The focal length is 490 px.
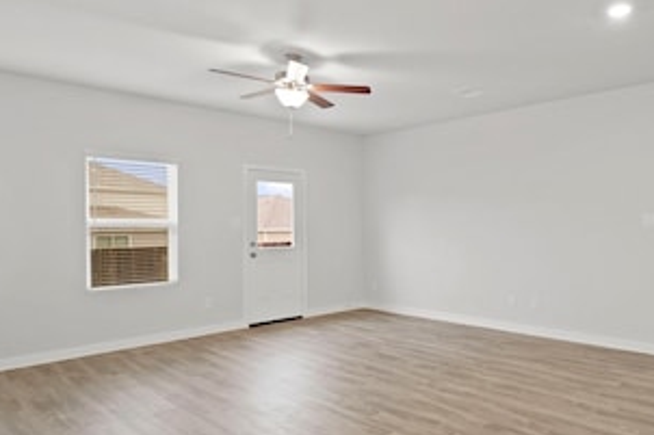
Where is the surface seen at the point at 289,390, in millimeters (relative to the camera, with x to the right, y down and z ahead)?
(-235, 1432, 4251)

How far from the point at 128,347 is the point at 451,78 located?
181 inches

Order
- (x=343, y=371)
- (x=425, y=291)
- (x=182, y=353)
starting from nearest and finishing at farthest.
(x=343, y=371) → (x=182, y=353) → (x=425, y=291)

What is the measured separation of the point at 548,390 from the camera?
375 centimetres

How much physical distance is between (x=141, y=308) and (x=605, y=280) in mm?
5266

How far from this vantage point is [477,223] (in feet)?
21.0

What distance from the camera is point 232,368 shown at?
5016 mm

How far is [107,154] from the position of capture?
238 inches

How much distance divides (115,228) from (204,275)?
114 cm

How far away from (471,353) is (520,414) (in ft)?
5.55

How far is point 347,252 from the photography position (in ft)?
26.3

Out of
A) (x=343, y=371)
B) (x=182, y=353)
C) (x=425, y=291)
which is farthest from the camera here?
(x=425, y=291)

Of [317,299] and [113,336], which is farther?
[317,299]

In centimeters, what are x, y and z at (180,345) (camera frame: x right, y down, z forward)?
(-154, 147, 618)

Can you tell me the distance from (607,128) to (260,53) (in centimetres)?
368

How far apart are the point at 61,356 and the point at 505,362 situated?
4.51m

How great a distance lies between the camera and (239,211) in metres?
6.95

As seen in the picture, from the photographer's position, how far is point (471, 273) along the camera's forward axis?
6.49m

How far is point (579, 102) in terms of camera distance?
5195 mm

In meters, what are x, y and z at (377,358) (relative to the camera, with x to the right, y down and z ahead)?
(0.59, 1.44, 5.04)

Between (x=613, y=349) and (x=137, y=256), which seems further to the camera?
(x=137, y=256)

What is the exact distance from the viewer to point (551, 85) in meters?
4.87
